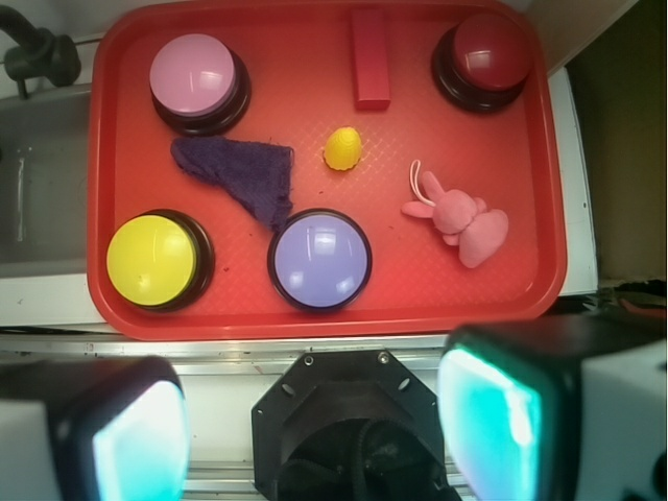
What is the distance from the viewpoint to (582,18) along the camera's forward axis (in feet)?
0.788

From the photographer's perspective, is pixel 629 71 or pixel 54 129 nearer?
pixel 629 71

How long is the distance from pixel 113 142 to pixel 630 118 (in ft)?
1.485

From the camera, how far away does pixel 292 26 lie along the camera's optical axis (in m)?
0.312

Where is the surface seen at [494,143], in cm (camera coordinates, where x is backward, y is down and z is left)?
(-30.7, -10.2, -16.2)

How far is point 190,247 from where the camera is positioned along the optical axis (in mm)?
262

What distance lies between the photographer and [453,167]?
30.7 centimetres

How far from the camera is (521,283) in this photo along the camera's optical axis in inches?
12.04

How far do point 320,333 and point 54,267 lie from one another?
0.842 feet

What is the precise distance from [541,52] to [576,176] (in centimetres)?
11.8

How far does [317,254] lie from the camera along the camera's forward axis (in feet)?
0.894

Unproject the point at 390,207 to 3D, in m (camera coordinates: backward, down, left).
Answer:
(-0.305, -0.043, -0.065)

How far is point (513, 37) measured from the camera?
0.279m

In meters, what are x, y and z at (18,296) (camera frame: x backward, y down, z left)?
(-0.308, 0.040, 0.287)

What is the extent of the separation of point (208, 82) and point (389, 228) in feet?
0.645

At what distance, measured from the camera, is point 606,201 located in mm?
293

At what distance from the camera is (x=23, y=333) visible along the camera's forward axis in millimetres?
308

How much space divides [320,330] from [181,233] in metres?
0.137

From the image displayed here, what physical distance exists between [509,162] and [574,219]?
81 millimetres
